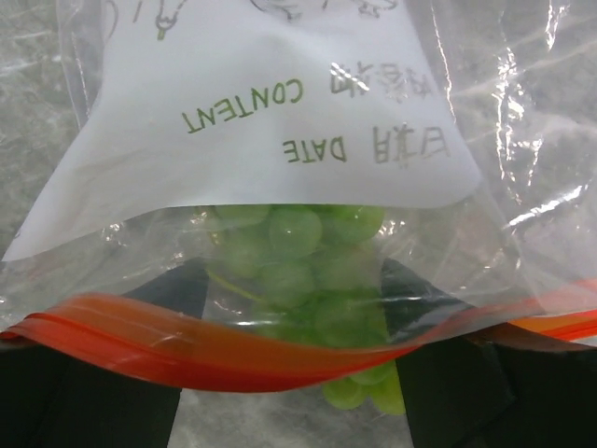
From the hand's current position, the white label is to the left.
The axial distance from the jaws to the white label is 0.025 m.
